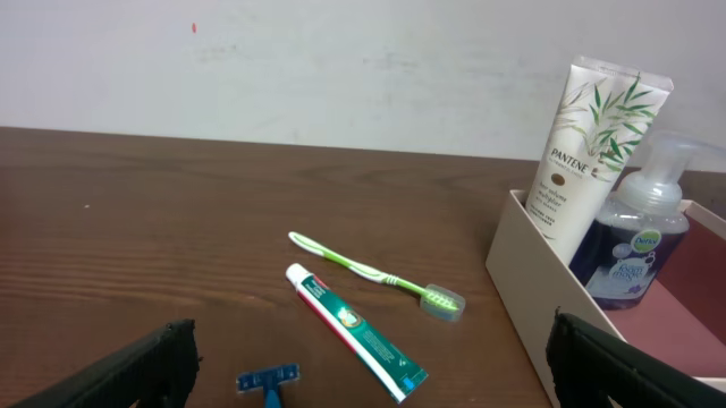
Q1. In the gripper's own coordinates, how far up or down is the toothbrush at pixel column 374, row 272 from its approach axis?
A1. 14.1 cm down

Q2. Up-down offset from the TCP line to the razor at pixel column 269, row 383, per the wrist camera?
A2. 15.2 cm down

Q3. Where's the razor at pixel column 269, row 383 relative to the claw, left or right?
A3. left

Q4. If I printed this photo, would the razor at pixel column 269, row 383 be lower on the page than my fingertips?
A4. yes

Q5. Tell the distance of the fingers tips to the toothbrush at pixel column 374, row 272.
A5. approximately 25.8 cm

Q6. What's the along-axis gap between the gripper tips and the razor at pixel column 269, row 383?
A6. approximately 10.3 cm

